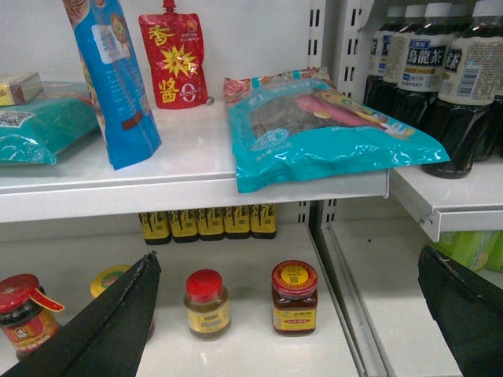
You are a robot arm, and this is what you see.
<question>In which lateral direction, left or right, does the teal plastic snack bag located at (322, 133) sit relative to the gripper?</question>
<answer>right</answer>
<question>Looking at this frame, should the TCP go left to align with the yellow label located at (295, 297)?</question>
<answer>No.</answer>
<question>How far is the yellow label located at (295, 297) from the tool's pointing line, up or down, in the wrist camera image? (Unit: millimetres)</question>
<answer>down by 288</answer>
<question>Looking down the gripper's axis, how far ahead of the tips is the yellow label located at (295, 297)? (Unit: millimetres) Just the number.</question>
<answer>243</answer>
<question>how far is the teal plastic snack bag located at (322, 133) in front of gripper along the direction its pointing
(Unit: millimetres) Just the number.</question>
<answer>228</answer>
